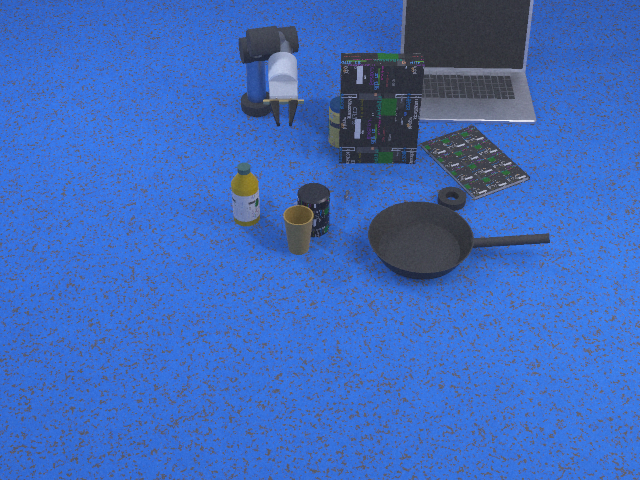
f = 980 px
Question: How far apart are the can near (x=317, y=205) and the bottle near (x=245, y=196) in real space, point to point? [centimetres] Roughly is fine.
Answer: 17

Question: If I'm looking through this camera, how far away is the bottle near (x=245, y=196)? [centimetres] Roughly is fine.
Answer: 224

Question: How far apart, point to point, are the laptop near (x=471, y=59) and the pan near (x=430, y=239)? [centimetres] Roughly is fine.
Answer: 72

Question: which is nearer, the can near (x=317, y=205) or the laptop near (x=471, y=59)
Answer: can

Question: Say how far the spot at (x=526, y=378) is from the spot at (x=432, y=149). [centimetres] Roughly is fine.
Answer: 75

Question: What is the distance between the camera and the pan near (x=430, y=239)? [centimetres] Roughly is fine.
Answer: 226

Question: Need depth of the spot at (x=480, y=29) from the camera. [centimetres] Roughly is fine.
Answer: 271

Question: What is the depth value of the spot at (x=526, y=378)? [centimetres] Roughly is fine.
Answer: 197

